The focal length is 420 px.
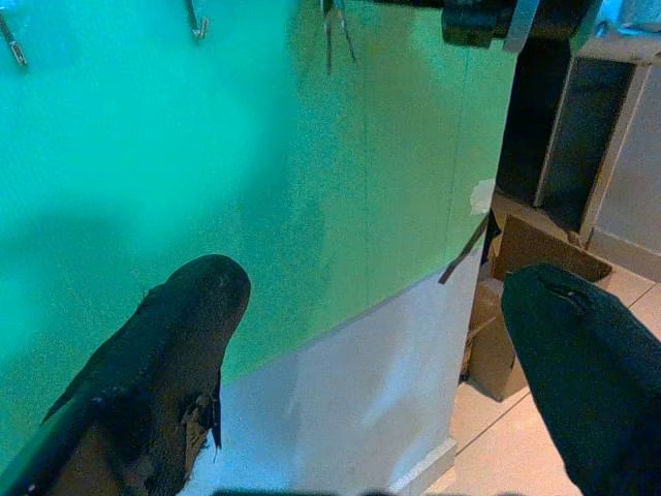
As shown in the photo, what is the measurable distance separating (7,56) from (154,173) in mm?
87

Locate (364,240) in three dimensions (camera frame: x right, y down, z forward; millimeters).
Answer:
(28, -7, 408)

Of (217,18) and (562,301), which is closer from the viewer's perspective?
(562,301)

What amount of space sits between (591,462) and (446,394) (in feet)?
2.41

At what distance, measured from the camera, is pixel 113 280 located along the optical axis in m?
0.27

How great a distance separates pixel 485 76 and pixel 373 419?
478 millimetres

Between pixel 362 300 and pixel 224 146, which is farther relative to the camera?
pixel 362 300

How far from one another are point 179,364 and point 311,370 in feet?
1.34

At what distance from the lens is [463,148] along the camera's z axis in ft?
1.44

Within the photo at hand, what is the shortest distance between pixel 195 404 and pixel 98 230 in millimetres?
221

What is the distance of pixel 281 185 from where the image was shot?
1.060 ft

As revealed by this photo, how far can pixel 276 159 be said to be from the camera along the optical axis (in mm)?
310

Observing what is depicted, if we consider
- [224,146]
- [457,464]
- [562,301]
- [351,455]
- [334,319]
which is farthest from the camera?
[457,464]

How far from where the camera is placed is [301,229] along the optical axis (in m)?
0.35

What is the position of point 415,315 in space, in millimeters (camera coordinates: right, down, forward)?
(104, 88, 543)

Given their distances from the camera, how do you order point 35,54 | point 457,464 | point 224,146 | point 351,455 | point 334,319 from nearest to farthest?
point 35,54, point 224,146, point 334,319, point 351,455, point 457,464

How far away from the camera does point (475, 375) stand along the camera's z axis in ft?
3.19

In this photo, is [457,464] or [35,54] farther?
[457,464]

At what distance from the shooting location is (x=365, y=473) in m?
0.71

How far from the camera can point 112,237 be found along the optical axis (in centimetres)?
26.1

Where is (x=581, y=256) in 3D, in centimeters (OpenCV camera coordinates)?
(60.4, 2.3, 102.2)

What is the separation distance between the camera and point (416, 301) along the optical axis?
527 mm

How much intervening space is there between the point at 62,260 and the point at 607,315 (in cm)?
27.5
